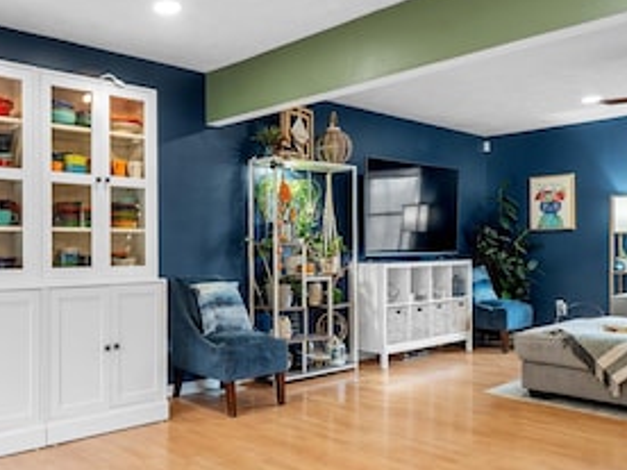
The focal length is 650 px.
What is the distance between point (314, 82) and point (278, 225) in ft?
4.60

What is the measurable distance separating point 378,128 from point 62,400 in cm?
434

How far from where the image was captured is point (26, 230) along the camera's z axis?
3.55 m

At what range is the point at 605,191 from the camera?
24.8 ft

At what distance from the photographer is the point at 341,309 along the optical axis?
19.4 feet

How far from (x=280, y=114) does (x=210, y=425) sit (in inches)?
106

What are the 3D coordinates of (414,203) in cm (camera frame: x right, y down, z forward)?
(98, -30, 685)

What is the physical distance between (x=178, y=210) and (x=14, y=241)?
1.50 metres

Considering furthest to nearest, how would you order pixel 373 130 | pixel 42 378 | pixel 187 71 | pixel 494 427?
pixel 373 130, pixel 187 71, pixel 494 427, pixel 42 378

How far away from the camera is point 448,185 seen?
723cm

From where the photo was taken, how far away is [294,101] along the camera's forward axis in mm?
4452

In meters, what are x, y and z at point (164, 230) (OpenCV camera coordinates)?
(-1.14, -0.03, 4.76)

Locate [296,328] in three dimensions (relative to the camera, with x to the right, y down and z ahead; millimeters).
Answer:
(-176, 827, 5638)

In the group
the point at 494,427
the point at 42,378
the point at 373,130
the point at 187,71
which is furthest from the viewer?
the point at 373,130

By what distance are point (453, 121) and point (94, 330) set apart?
4920mm

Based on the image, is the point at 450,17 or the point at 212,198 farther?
the point at 212,198

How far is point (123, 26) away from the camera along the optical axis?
3942 mm

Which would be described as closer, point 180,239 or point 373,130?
point 180,239

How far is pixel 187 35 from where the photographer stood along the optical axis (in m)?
4.15

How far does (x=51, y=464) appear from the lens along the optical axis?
319cm

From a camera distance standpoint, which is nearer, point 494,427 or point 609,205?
point 494,427

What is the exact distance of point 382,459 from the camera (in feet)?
11.4

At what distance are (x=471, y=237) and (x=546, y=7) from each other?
499 cm
